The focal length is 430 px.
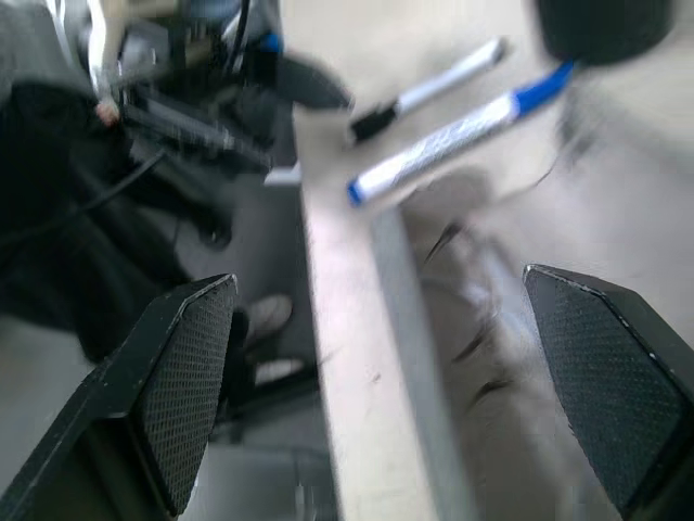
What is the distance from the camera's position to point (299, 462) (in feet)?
1.38

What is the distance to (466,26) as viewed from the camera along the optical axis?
0.979 ft

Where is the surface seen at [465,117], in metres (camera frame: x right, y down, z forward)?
(0.068, -0.081, 0.247)

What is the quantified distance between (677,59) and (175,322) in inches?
9.71

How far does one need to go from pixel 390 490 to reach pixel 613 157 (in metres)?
0.17

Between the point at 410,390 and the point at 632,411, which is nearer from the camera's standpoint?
the point at 632,411

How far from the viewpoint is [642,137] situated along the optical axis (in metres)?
0.18

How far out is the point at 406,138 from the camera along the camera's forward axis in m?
0.26

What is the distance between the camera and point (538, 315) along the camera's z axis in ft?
0.32

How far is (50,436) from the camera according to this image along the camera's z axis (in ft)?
0.17

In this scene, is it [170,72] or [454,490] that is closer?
[454,490]

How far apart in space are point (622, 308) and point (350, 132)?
0.23 meters

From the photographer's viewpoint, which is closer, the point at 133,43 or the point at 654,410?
the point at 654,410

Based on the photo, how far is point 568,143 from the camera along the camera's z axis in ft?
0.67

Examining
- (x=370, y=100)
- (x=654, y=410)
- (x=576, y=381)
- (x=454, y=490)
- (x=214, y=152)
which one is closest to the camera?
(x=654, y=410)

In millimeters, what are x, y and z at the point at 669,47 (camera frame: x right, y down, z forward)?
(155, -102, 207)

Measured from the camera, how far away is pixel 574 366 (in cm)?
8.2

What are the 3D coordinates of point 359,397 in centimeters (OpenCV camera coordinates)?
(0.5, 5.8, 17.9)

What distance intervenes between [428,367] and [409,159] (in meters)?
0.12

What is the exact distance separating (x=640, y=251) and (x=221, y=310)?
0.500 ft

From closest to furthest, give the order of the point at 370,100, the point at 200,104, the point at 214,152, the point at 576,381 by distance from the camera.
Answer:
1. the point at 576,381
2. the point at 214,152
3. the point at 200,104
4. the point at 370,100

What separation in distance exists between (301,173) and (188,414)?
238 millimetres

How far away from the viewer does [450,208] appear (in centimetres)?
18.3
